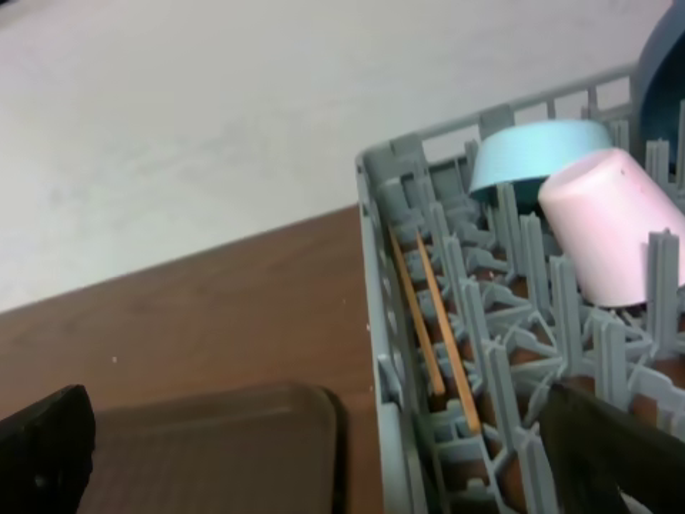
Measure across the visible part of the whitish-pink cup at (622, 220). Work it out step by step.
Physical size ≈ 7.6 cm
Edge pixels: (591, 156), (646, 269)
Size in the image = sqrt((646 - 591)^2 + (269 - 156)^2) = 126 px
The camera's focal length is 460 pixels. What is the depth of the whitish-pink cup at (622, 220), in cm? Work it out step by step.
Depth = focal length * physical size / size in the image = 460 * 7.6 / 126 = 27.7 cm
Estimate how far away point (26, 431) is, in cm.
7.4
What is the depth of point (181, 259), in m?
0.680
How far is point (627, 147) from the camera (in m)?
0.376
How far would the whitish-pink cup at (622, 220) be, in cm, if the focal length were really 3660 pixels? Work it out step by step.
Depth = focal length * physical size / size in the image = 3660 * 7.6 / 126 = 220.8 cm
